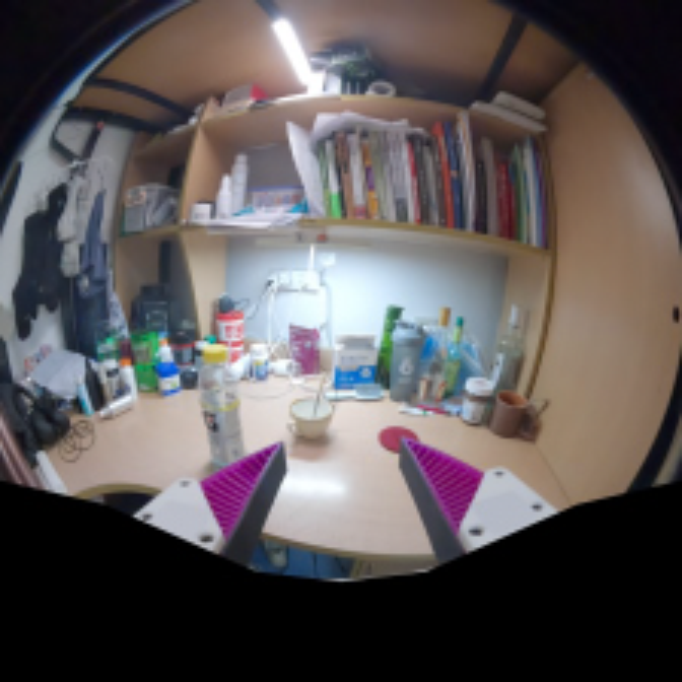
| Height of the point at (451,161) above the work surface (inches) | 26.0 |
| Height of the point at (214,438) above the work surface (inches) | 3.0 |
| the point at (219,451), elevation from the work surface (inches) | 1.9 |
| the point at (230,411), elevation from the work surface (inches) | 5.1 |
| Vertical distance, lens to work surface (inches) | 14.5 |
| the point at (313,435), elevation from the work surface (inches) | 0.6 |
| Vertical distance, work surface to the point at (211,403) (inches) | 5.8 |
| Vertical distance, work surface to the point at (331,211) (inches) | 19.8 |
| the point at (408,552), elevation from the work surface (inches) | 0.0 |
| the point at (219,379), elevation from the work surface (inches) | 7.5 |
